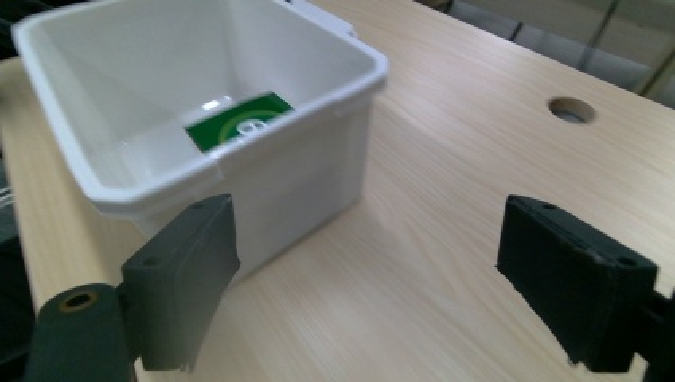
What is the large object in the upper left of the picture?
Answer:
A white plastic bin
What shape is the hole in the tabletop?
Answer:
The hole in the tabletop is round.
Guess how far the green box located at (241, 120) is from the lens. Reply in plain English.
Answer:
The scene depth at the green box located at (241, 120) is 9.7 inches.
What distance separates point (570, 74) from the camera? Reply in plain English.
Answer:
The range from the camera to point (570, 74) is 16.1 inches.
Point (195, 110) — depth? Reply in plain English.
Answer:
Point (195, 110) sits 14.8 inches from the camera.
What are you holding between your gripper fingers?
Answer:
Nothing
